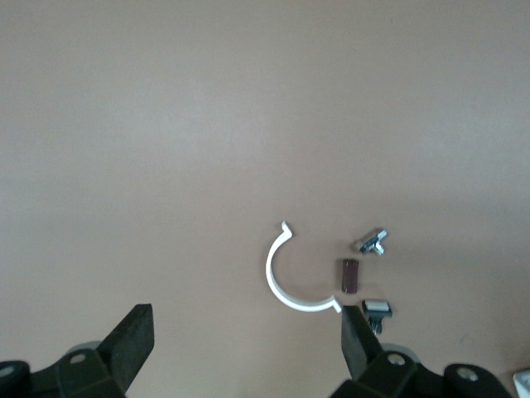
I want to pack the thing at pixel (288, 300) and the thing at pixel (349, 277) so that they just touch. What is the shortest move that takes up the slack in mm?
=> 19mm
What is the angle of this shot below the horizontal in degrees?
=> 80 degrees
